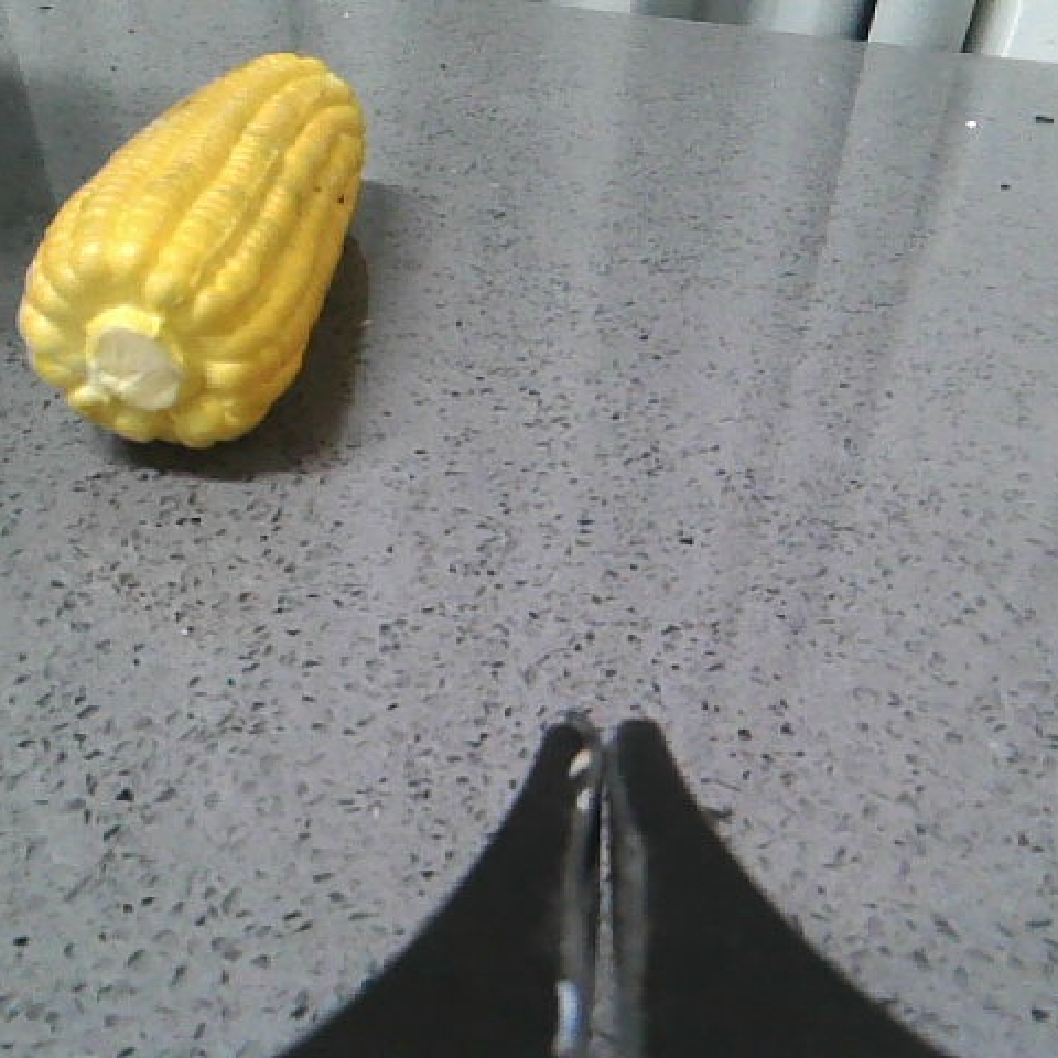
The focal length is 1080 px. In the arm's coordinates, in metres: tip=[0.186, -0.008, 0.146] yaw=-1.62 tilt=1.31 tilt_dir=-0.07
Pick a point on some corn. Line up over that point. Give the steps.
Corn: pixel (201, 245)
Spot straight below the gripper: (586, 996)
Offset right in the picture ≈ -0.072 m
Offset up in the picture ≈ 0.112 m
Picture right, in the arm's axes = (cos(yaw), sin(yaw)) = (cos(-1.62), sin(-1.62)) = (-0.049, -0.999)
Picture up, in the arm's axes = (-sin(yaw), cos(yaw)) = (0.999, -0.049)
Move = offset right × picture right + offset up × picture up = -0.072 × (-0.049, -0.999) + 0.112 × (0.999, -0.049) = (0.115, 0.066) m
New position = tip + move = (0.186, -0.008) + (0.115, 0.066) = (0.301, 0.058) m
Length of the move = √(0.115² + 0.066²) = 0.133 m
Lined up to begin with (within 0.02 m)? 0.133 ≥ 0.02, so no
